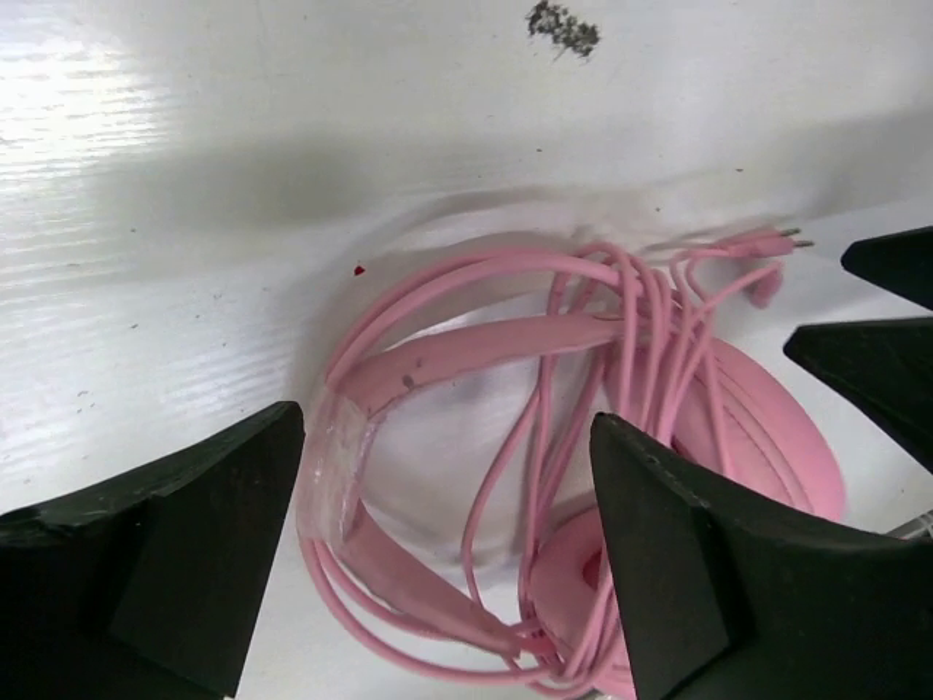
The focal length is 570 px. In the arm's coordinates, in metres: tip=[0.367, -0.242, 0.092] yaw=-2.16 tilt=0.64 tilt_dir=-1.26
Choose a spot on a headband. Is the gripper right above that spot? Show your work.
Headband: pixel (481, 350)
Where the gripper would land: (407, 376)
Offset right in the picture ≈ 0.023 m
Offset up in the picture ≈ 0.006 m
Picture right, in the arm's axes = (cos(yaw), sin(yaw)) = (cos(-2.16), sin(-2.16)) = (-0.556, -0.831)
Picture up, in the arm's axes = (-sin(yaw), cos(yaw)) = (0.831, -0.556)
Move = offset right · picture right + offset up · picture up = 0.023 · (-0.556, -0.831) + 0.006 · (0.831, -0.556) = (-0.008, -0.022) m
New position = tip + move = (0.367, -0.242) + (-0.008, -0.022) = (0.359, -0.264) m
Distance to move = √((-0.008)² + (-0.022)²) = 0.023 m
Lined up (within 0.02 m)? 0.023 ≥ 0.02, so no
